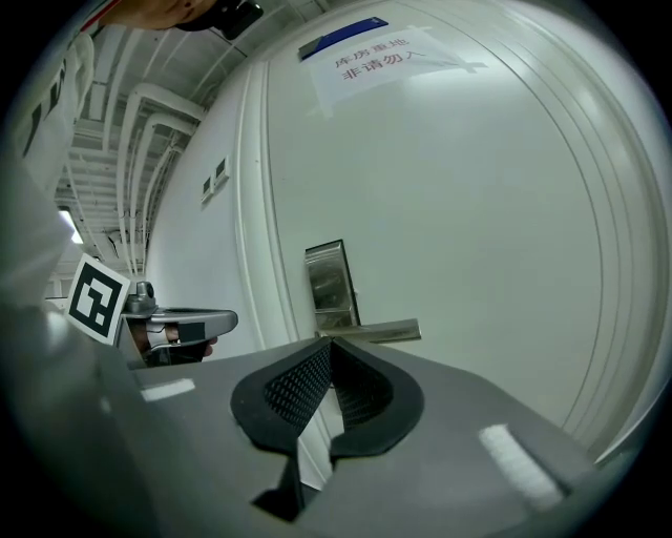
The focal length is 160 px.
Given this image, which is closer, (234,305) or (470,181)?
(470,181)

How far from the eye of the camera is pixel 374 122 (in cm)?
19.8

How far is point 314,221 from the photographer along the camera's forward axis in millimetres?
252

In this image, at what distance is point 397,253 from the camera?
0.655 ft

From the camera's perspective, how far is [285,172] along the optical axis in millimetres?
277

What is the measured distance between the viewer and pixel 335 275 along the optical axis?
23.0cm

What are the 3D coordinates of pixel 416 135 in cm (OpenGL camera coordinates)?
(11.6, 18.7, -17.5)

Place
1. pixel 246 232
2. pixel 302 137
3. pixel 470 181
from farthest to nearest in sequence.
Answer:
pixel 246 232 → pixel 302 137 → pixel 470 181

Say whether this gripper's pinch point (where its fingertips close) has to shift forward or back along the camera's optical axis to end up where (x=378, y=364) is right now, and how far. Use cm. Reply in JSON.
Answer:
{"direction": "back", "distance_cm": 3.6}

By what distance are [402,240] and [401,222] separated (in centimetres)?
2.4

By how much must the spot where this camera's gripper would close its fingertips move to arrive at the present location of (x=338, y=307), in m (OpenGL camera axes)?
(0.011, -0.009, -0.122)

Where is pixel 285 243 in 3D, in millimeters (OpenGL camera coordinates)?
(-93, 40, -281)

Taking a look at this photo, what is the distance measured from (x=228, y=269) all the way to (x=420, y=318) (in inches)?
17.73

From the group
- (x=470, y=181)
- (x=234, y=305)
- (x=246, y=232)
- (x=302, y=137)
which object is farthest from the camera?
(x=234, y=305)

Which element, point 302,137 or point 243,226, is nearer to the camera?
point 302,137

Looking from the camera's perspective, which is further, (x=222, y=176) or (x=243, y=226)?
(x=222, y=176)

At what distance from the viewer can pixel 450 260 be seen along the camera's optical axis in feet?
0.560

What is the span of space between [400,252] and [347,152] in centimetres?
17.7

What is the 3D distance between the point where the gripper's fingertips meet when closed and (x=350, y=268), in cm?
13.3

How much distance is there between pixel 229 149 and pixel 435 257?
2.047 feet

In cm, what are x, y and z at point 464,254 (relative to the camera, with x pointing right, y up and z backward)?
(15.8, 1.3, -16.3)

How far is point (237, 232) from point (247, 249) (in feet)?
0.157

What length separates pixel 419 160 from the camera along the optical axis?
178 millimetres

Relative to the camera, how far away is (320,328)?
246 millimetres

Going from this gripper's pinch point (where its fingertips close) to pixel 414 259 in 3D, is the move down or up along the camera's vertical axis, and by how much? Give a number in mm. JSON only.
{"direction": "up", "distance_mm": 61}

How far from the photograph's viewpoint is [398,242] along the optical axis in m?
0.198

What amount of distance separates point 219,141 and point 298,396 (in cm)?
77.1
